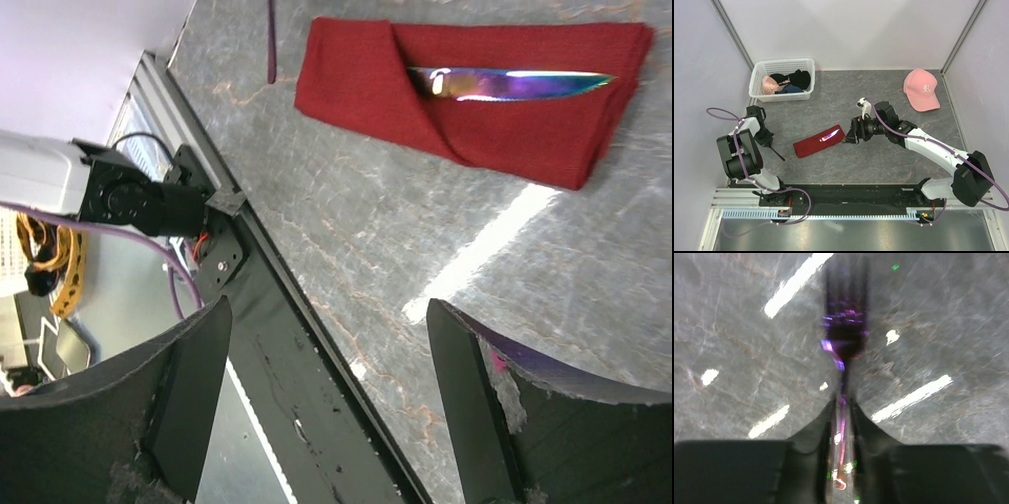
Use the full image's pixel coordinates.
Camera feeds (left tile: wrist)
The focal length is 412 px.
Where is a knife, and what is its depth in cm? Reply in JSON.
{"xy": [514, 80], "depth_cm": 25.6}
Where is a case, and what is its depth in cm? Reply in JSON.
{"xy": [367, 90], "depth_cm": 31.8}
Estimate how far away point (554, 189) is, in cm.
25.6
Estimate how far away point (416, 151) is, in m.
0.320
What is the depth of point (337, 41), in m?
0.341
